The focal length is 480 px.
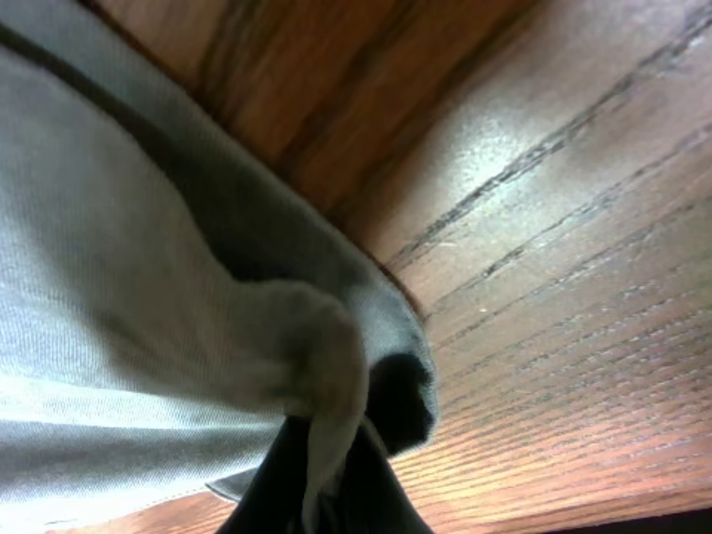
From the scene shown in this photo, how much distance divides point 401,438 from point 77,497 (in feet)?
0.296

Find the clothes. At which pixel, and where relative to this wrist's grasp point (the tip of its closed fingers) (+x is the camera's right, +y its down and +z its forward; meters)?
(76,267), offset (-0.031, -0.034, -0.033)

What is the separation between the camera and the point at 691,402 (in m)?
0.087

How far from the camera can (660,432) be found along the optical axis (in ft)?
0.317

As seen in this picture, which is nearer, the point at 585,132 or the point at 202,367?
the point at 585,132

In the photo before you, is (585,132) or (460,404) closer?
(585,132)

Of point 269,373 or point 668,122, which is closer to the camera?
point 668,122

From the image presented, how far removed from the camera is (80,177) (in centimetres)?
5.0

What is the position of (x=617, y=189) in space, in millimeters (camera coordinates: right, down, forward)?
(27, -8, 51)

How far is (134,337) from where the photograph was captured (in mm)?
72

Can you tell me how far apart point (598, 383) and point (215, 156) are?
0.234 ft

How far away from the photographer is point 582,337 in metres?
0.072

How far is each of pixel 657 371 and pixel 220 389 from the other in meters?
0.071

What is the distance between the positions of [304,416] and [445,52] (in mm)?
61

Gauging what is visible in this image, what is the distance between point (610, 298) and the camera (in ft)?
0.214

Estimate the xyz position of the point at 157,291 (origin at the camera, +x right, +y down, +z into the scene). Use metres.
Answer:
(-0.027, 0.003, 0.064)

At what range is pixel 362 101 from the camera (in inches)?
1.74

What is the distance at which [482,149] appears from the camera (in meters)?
0.048
